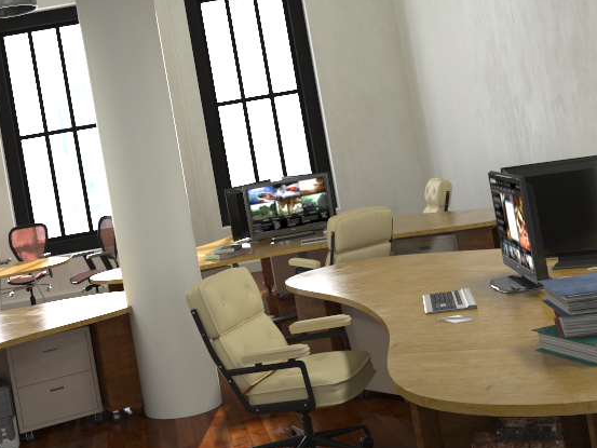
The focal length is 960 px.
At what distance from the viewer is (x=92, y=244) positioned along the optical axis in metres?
12.7

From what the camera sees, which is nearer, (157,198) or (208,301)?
(208,301)

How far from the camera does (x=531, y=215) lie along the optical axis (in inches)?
182

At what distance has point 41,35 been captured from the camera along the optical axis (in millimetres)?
18751

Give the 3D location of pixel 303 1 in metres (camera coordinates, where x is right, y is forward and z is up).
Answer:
(0.07, 12.86, 2.98)

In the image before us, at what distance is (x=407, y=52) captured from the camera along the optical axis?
42.0 ft

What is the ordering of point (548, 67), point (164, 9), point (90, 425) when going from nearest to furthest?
point (90, 425) → point (548, 67) → point (164, 9)

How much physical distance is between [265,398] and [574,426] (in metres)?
1.58

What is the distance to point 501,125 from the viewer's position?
10164mm

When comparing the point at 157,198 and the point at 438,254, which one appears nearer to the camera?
the point at 157,198

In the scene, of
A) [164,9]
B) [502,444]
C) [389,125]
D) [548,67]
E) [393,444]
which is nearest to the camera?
[502,444]

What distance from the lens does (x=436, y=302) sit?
4.78m

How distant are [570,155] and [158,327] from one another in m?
4.33

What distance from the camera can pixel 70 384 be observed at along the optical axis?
622 centimetres

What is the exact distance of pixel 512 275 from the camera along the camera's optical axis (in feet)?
17.0

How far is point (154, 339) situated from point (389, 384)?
4.86 ft

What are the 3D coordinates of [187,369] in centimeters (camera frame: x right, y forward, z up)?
(-72, 620, -94)

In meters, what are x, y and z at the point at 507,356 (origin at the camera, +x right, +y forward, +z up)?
(0.73, 3.62, -0.47)

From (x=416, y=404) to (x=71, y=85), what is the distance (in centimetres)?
1672

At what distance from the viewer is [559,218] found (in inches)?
210

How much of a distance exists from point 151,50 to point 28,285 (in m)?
6.10

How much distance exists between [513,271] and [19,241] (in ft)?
25.6

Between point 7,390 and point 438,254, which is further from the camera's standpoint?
point 438,254
